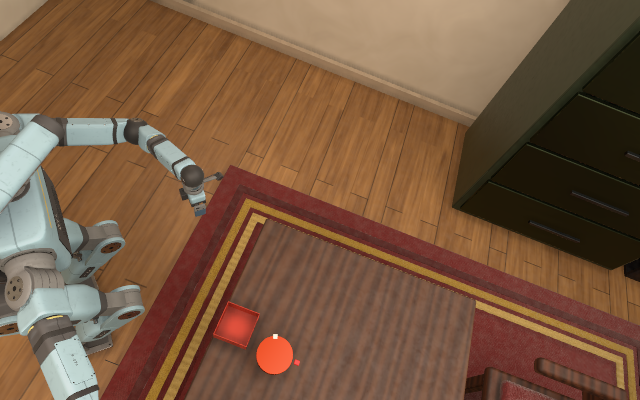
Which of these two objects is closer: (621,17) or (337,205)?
(621,17)

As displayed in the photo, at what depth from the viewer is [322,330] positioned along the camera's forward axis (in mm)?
1685

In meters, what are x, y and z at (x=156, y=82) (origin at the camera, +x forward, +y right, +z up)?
(3.092, -1.187, 0.853)

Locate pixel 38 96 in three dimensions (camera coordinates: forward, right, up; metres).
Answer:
(2.842, -1.878, 0.691)

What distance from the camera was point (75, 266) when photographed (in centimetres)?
201.6

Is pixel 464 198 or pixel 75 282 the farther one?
pixel 464 198

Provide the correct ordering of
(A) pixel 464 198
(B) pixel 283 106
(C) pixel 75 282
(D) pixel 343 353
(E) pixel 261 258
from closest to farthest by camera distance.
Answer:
1. (D) pixel 343 353
2. (E) pixel 261 258
3. (C) pixel 75 282
4. (A) pixel 464 198
5. (B) pixel 283 106

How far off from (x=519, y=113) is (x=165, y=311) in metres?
2.310

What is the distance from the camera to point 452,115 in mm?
3465

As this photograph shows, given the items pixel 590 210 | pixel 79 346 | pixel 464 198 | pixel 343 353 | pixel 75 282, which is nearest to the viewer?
pixel 79 346

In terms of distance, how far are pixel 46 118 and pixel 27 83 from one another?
2.157 meters

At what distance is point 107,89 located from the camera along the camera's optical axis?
297.8 cm

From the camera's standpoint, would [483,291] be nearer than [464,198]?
Yes

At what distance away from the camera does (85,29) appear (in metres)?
3.201

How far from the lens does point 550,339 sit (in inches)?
106.25

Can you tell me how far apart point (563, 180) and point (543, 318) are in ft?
3.025

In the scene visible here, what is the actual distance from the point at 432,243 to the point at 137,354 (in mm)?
1910

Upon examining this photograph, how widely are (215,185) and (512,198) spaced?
1.921 meters

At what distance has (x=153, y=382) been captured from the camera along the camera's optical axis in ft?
7.049

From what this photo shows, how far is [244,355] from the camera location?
1.583 m

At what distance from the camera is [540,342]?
2.665m

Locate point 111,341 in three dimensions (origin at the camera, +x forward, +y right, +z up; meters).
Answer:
(2.199, -1.076, -0.731)

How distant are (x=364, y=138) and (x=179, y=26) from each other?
5.701 ft
